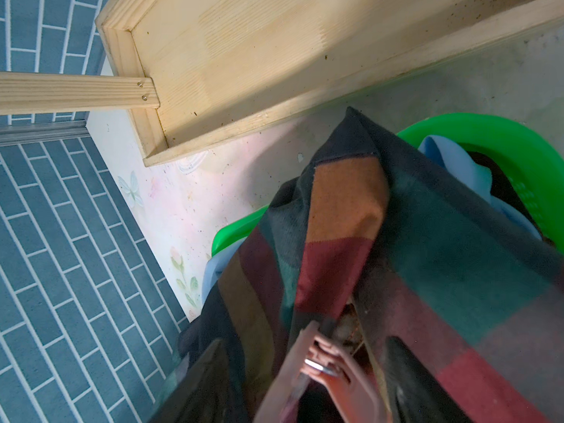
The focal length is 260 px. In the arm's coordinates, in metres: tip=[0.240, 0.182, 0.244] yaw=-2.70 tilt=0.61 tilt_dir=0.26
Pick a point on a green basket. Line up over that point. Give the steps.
Green basket: pixel (536, 170)
Going straight down, the gripper lands at: (425, 183)
Error right in the picture ≈ 0.071 m
Error up in the picture ≈ 0.043 m
Picture right, in the arm's axes = (cos(yaw), sin(yaw)) = (cos(-2.70), sin(-2.70)) = (-0.904, -0.427)
Picture up, in the arm's axes = (-sin(yaw), cos(yaw)) = (0.427, -0.904)
Move = error right × picture right + error up × picture up = 0.071 × (-0.904, -0.427) + 0.043 × (0.427, -0.904) = (-0.046, -0.069) m
Target = tip + move = (0.240, 0.182) + (-0.046, -0.069) = (0.194, 0.113) m
Distance to move = √((-0.046)² + (-0.069)²) = 0.083 m
Lined up already (within 0.02 m)? 0.083 ≥ 0.02, so no
